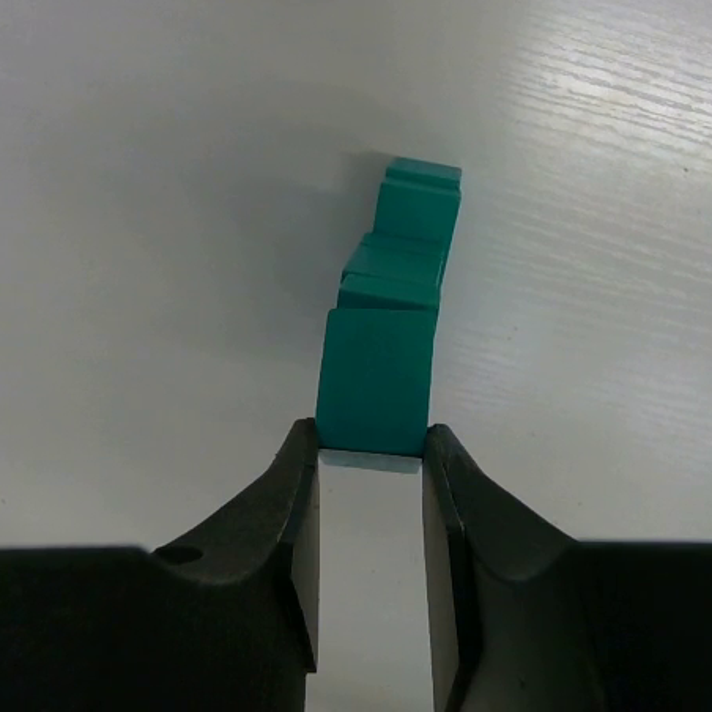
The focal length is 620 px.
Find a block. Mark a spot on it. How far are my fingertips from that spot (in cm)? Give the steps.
Where the fingertips would meet: pixel (376, 432), depth ≈ 14.9 cm
Block: pixel (378, 350), depth ≈ 14.6 cm
Ahead = object depth − fingertip depth = 14.6 − 14.9 = -0.3 cm
Right of the fingertips ≈ 0.1 cm
Down from the fingertips ≈ -1.9 cm
Straight-line distance = √(ahead² + right² + down²) = √((-0.3)² + 0.1² + (-1.9)²) = 1.9 cm
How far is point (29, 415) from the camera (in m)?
0.292
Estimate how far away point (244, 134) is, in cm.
22.4
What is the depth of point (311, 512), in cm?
9.0
